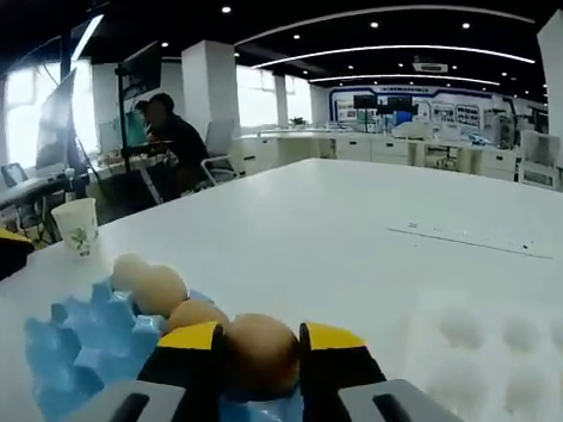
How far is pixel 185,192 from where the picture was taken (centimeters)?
around 194.7 centimeters

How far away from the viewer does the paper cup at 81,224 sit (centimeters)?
around 25.5 centimeters

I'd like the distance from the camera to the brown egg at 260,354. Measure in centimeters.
around 9.1 centimeters

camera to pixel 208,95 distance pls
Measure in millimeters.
around 3858 millimeters

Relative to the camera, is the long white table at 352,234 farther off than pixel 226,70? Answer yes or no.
no

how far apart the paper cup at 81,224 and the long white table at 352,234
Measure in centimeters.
around 37.6 centimeters

